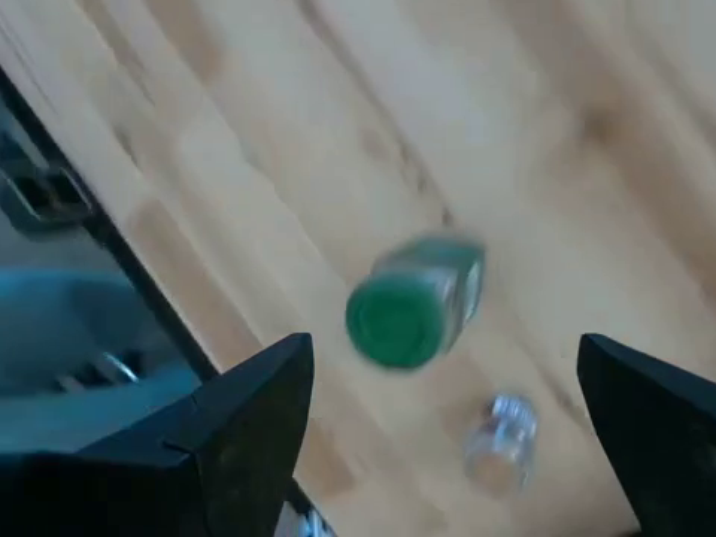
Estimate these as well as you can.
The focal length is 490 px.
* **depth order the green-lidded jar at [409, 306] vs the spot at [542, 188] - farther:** the spot at [542, 188]
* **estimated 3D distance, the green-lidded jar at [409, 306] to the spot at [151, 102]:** 11 inches
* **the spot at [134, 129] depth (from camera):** 15 inches
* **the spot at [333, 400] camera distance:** 14 inches
